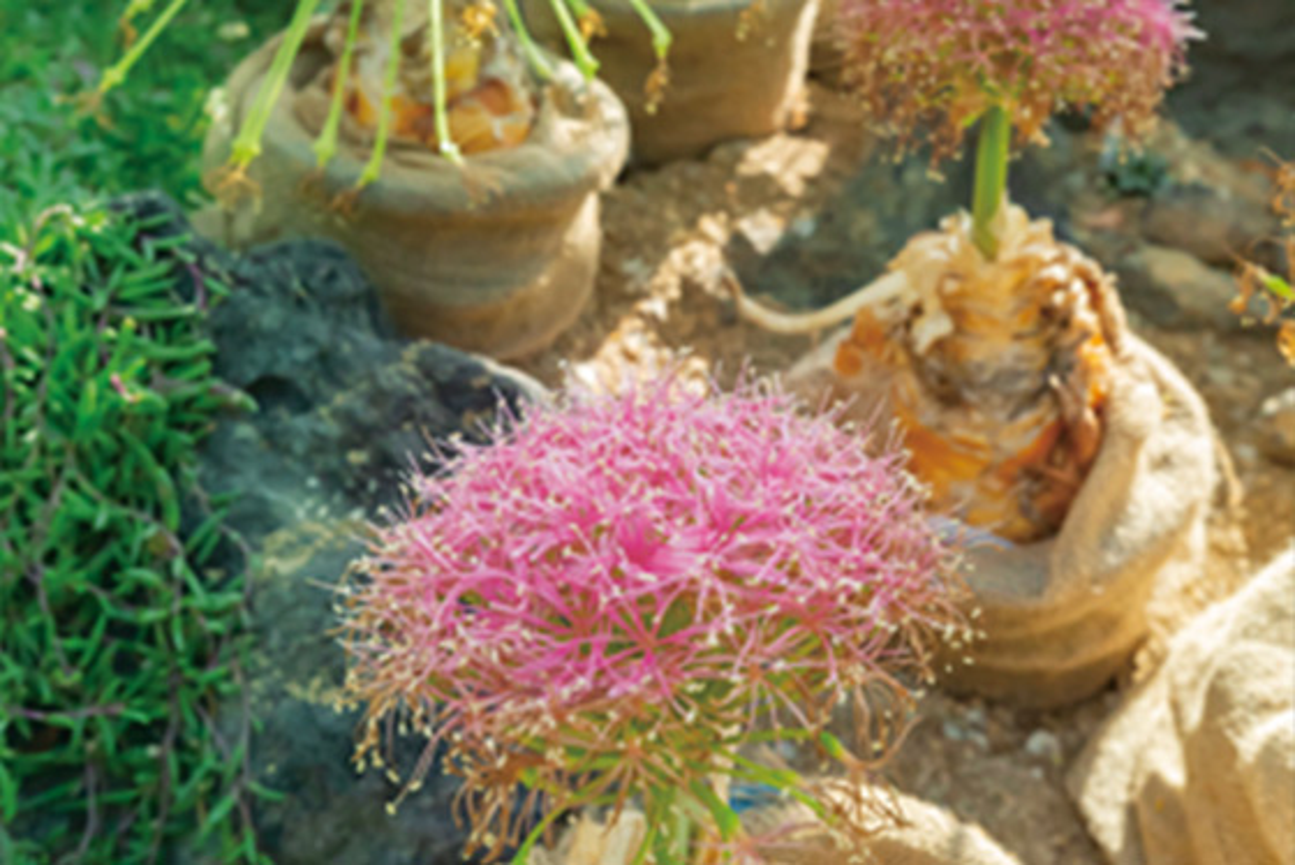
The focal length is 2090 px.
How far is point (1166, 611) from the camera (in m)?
1.591
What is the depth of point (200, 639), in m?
1.303
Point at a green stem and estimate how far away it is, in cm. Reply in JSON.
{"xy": [990, 179], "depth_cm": 140.4}
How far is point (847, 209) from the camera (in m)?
1.909
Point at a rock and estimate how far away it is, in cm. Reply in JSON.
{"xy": [1175, 290], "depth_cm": 190.5}
